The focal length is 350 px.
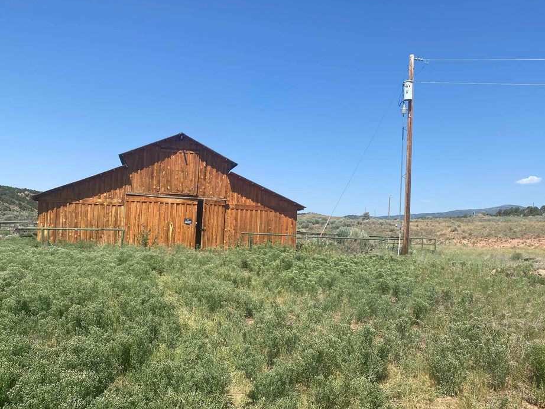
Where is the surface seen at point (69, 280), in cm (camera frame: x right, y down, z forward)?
(-476, 178, 797)

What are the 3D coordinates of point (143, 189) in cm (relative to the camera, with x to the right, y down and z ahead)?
(-646, -75, 1727)

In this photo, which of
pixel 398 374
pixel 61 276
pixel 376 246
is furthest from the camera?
pixel 376 246

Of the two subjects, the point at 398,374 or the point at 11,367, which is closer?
the point at 11,367

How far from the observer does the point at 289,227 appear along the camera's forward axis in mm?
19439

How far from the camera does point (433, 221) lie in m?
61.5

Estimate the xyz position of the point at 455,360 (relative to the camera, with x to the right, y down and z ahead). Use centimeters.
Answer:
(263, 224, 500)

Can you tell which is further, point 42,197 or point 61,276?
point 42,197

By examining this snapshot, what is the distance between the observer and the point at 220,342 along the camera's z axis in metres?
5.73

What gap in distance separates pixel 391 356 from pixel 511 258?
19.5 metres

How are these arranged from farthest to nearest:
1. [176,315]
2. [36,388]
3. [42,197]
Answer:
[42,197] → [176,315] → [36,388]

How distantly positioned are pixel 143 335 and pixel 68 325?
4.64 ft

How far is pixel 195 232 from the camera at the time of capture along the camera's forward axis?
18.1 meters

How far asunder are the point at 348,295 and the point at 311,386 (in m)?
4.53

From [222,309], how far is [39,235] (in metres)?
13.3

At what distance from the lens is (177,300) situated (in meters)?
7.94

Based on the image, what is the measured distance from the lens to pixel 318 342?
16.9 feet

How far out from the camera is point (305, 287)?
9.32 m

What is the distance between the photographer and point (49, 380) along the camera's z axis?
377 centimetres

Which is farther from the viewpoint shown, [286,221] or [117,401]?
[286,221]

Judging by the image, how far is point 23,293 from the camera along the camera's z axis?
21.8 feet

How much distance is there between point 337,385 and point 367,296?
13.7 ft

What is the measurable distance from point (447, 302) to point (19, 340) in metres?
8.53
